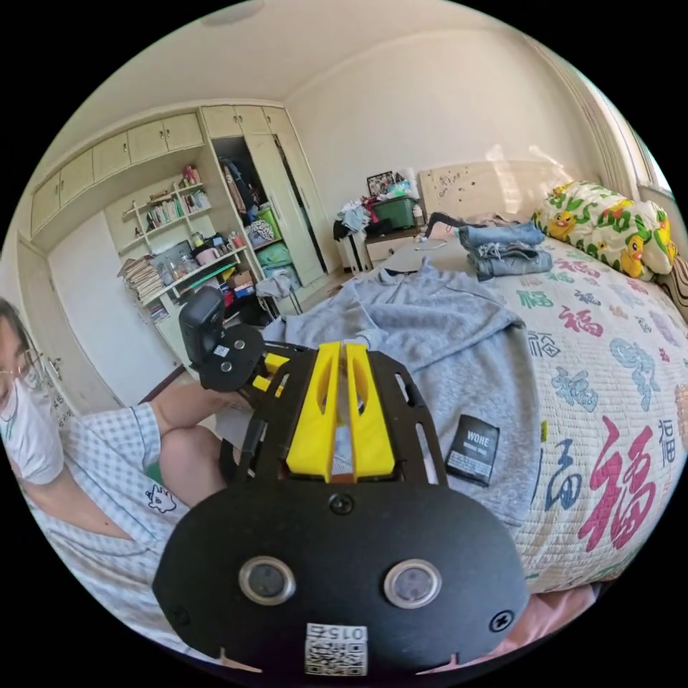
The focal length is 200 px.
<question>What's the range from the camera to the spot at (299, 223)?
1. 2.59 metres 2. 1.48 metres</question>
<answer>1. 2.59 metres</answer>
<question>Measure the spot at (459, 335) to the spot at (216, 266), straight line.
1. 0.41 metres 2. 1.40 metres 3. 2.57 metres 4. 0.76 metres</question>
<answer>3. 2.57 metres</answer>
<question>How far away does the spot at (459, 335) sit from the point where this was shot?
1. 0.63 metres 2. 0.39 metres</question>
<answer>2. 0.39 metres</answer>
